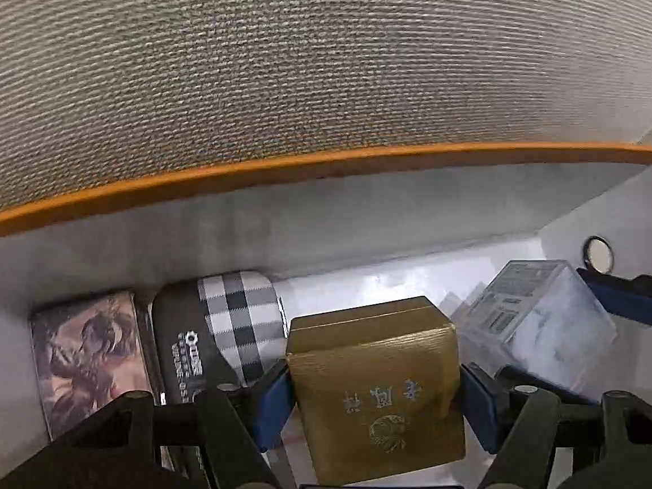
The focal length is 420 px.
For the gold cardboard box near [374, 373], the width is 1.9 in.
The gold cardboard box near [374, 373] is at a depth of 4.7 in.
